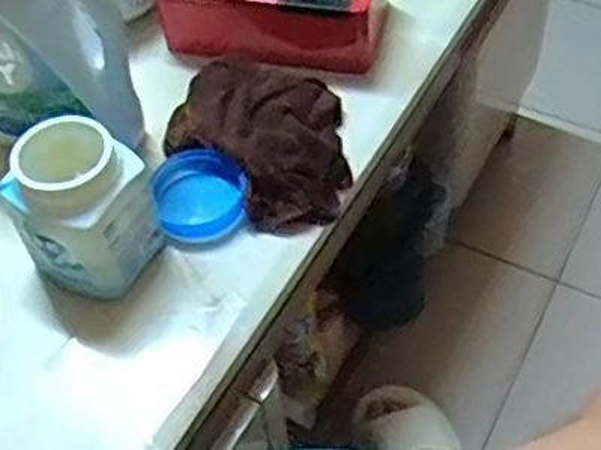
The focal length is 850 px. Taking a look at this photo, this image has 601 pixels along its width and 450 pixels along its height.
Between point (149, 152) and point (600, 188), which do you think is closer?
point (149, 152)

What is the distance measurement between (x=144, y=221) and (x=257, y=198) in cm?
9.1

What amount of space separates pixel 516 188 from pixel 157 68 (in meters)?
0.663

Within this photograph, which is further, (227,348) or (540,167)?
(540,167)

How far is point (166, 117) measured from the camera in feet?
2.501

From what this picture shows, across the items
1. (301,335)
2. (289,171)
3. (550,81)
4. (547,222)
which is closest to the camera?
(289,171)

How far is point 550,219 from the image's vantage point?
1.266 m

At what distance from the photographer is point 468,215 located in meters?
1.239

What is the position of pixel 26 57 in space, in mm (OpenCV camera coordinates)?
(-209, -128, 662)

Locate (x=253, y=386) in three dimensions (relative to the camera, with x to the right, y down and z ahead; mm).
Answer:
(-37, 125, 664)

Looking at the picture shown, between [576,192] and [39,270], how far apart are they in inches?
34.40

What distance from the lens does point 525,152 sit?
1303 mm

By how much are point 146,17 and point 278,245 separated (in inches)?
12.04

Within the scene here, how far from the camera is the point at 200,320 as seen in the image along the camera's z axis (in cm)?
64.3

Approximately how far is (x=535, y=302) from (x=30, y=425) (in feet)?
2.473

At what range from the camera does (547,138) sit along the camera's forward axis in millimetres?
1308

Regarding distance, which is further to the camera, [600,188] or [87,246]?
[600,188]

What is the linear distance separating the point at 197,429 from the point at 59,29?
0.317 metres

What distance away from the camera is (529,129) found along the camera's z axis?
1321 mm

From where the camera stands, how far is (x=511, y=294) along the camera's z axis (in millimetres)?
1161

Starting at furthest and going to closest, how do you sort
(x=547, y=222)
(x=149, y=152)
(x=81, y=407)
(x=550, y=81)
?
1. (x=550, y=81)
2. (x=547, y=222)
3. (x=149, y=152)
4. (x=81, y=407)

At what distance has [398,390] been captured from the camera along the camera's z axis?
1029 mm

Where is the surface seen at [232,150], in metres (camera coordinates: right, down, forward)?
(-0.055, -0.060, 0.694)
